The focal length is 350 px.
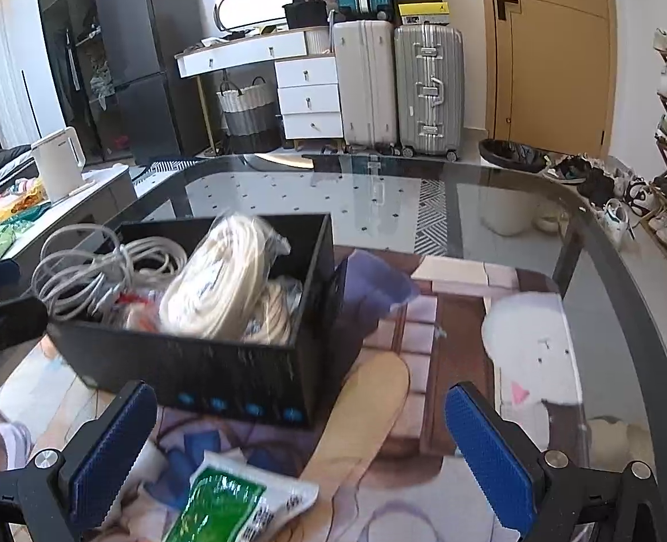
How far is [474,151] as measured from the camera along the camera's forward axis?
72.34 inches

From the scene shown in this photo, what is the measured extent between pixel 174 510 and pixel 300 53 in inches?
77.13

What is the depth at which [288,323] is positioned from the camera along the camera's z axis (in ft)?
0.627

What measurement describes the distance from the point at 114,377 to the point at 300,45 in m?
1.891

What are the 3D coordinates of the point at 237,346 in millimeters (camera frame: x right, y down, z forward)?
(-42, 33, 147)

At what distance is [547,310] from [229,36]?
2.150m

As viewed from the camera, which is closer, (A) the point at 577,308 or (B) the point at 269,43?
(A) the point at 577,308

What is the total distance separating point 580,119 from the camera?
1.755m

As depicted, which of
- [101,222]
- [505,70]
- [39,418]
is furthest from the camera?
[505,70]

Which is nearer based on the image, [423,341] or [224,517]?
[224,517]

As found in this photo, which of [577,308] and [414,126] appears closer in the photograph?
[577,308]

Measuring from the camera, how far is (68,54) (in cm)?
178.1

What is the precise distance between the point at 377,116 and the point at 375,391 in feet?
5.863

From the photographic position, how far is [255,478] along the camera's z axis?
0.501 ft

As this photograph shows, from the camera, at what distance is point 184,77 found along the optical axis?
1844mm

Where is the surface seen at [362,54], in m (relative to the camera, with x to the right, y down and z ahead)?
(0.170, -1.100, 1.538)

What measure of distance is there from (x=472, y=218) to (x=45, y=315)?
1.381ft

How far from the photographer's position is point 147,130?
2052 mm

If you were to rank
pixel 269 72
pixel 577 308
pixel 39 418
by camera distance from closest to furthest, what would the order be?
pixel 39 418 < pixel 577 308 < pixel 269 72

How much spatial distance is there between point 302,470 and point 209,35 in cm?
266.6

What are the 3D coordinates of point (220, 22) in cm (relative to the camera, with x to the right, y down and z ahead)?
(-71.4, -170.1, 184.7)

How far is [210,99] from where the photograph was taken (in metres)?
2.090

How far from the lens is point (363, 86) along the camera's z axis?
165.0 centimetres
